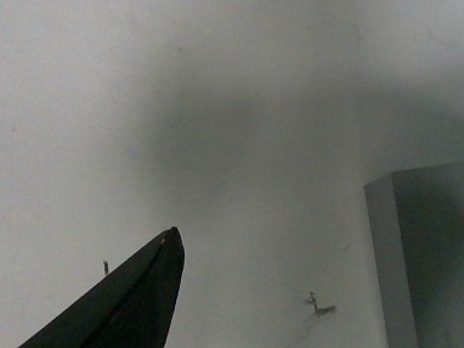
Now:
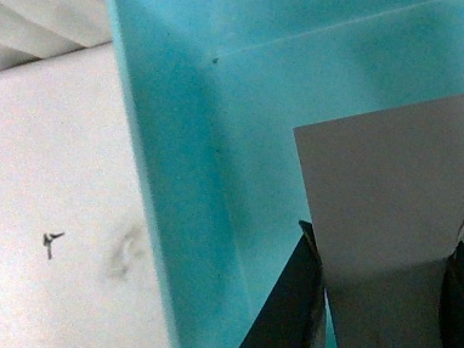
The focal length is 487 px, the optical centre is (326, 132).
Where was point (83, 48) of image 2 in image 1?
out of view
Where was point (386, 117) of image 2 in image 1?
moved
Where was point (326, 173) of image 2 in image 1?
moved
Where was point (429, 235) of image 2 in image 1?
moved
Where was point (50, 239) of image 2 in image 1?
out of view
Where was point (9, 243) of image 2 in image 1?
out of view
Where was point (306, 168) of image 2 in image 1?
moved
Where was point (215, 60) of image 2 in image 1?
out of view
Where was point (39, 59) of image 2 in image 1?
out of view
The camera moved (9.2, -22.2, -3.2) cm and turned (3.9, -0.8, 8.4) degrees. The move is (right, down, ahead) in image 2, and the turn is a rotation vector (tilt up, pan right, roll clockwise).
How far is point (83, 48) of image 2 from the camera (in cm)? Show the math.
Match in image 1: out of view, so can't triangulate
Depth ≈ 29.7 cm
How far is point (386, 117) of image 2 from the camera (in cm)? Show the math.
Match in image 1: it moved, so can't triangulate
Depth ≈ 9.0 cm
